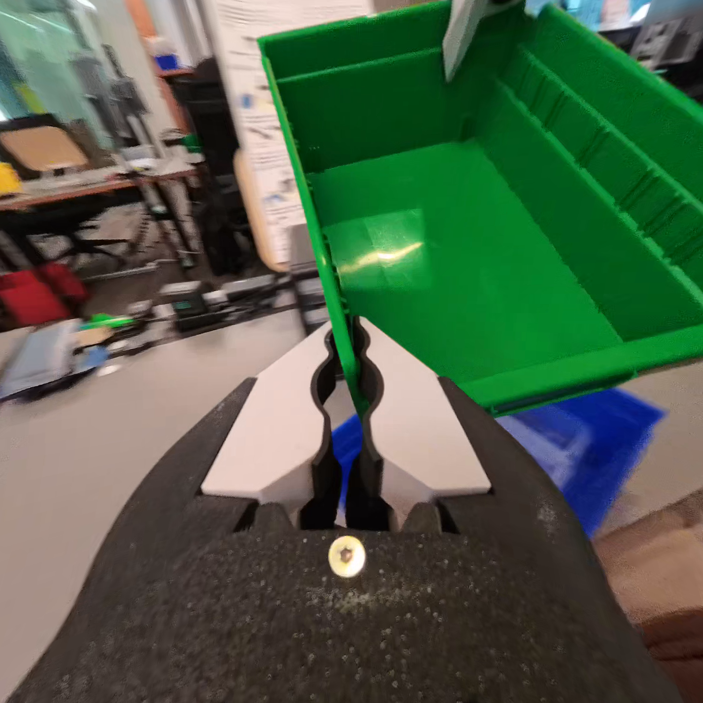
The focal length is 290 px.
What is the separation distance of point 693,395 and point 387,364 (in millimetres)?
569

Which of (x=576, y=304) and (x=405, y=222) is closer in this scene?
(x=576, y=304)

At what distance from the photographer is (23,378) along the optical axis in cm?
54.1

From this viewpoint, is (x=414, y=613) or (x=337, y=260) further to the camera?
(x=337, y=260)

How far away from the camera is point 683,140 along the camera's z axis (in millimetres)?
158

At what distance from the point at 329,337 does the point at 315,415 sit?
0.04 m

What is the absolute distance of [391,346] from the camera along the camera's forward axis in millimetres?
112

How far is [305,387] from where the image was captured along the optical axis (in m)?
0.09

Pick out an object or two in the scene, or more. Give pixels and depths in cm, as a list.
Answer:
- white poster board [266, 133]: 52.2 cm
- green plastic drawer [475, 235]: 25.1 cm
- cluttered desk [95, 182]: 188.8 cm
- red box [34, 293]: 190.1 cm
- blue drawer [570, 437]: 35.4 cm

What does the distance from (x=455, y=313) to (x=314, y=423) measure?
17.4 centimetres

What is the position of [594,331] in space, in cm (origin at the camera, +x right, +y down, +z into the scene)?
(17.2, -1.4, 20.9)

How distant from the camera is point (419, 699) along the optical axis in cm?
3.7

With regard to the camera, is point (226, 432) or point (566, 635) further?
point (226, 432)

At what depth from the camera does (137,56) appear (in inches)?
162.01

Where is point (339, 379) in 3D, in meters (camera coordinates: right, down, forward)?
(-0.020, 0.047, 0.501)

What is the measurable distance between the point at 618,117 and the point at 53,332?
3.047 feet

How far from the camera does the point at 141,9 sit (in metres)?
3.21

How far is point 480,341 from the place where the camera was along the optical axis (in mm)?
211
